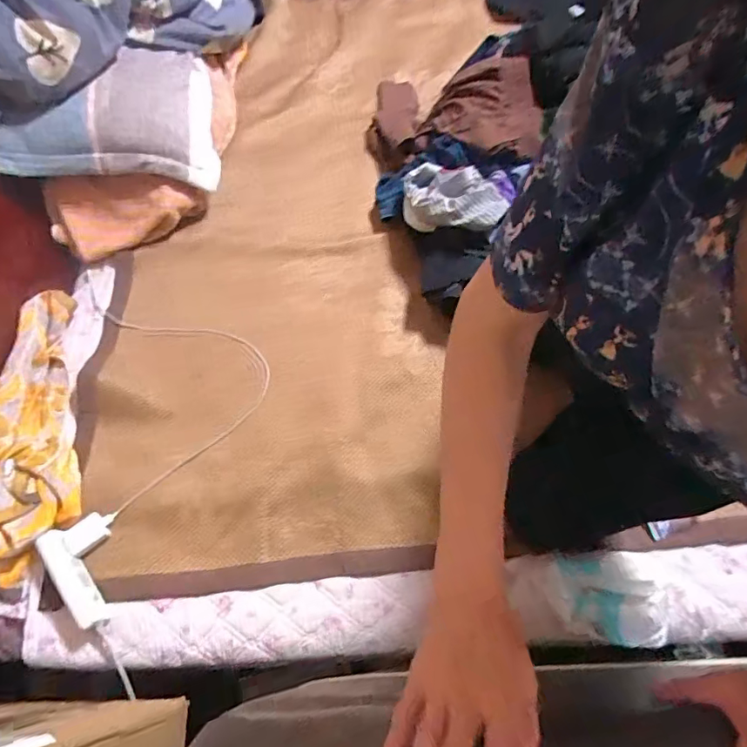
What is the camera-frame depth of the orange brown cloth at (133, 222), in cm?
106.5
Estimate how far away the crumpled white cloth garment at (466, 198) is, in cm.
98.0
